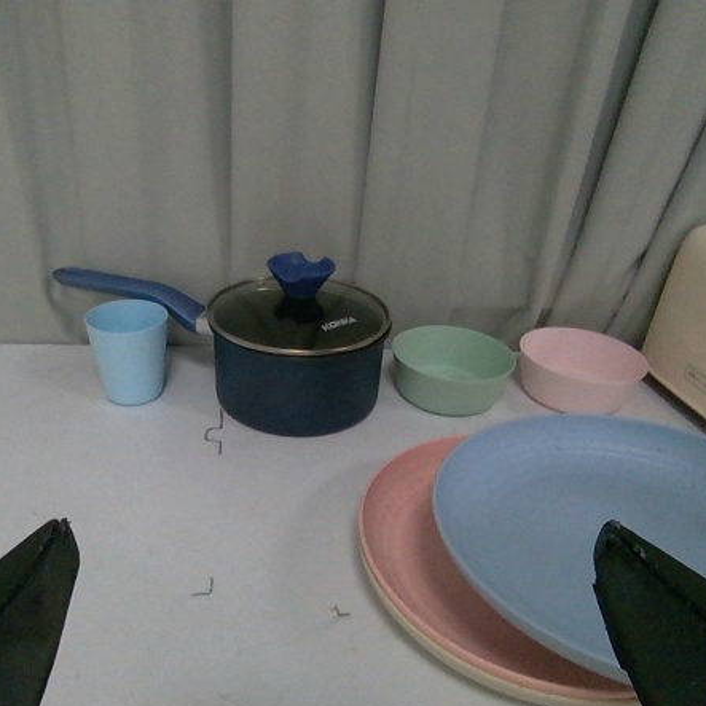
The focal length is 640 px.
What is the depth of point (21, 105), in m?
0.557
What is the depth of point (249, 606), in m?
0.407
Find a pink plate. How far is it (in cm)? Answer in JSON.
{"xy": [410, 526], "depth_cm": 45.1}
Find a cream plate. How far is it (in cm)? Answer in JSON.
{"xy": [490, 679], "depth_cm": 34.5}
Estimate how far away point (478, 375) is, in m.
0.652
